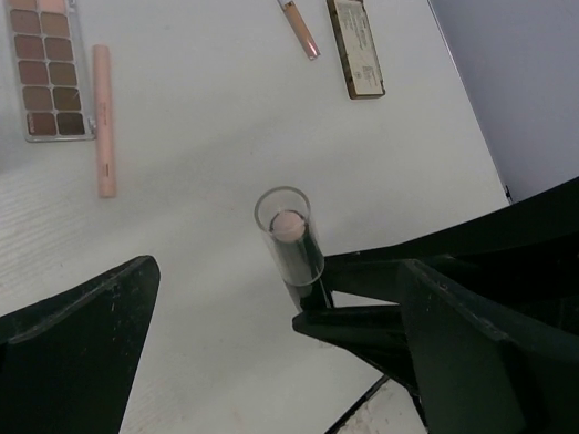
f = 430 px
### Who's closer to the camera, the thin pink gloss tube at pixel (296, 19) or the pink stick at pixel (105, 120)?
the pink stick

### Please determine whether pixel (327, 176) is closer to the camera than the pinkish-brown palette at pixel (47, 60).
no

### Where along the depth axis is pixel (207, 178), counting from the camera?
around 0.407 m

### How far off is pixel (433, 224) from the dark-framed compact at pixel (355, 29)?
around 0.266 m

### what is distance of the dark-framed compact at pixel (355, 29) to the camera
around 0.526 m

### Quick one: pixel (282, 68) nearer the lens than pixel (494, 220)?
no

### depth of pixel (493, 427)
around 0.078 m

